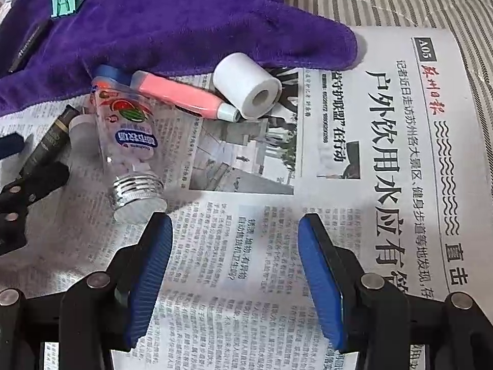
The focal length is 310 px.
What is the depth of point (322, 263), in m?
0.09
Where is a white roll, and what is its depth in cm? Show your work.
Pixel: (246, 84)
Edges: (217, 65), (272, 107)
Span in pixels = sqrt((272 - 217)**2 + (107 - 65)**2) = 69 px
Physical span ~ 4.1 cm
Distance = focal length * physical span / span in pixels = 310 * 4.1 / 69 = 18.4 cm
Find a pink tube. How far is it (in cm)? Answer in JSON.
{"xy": [177, 95], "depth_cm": 19.9}
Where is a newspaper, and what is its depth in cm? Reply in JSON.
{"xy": [381, 177], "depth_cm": 15.5}
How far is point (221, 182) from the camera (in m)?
0.18
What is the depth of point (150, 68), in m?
0.21
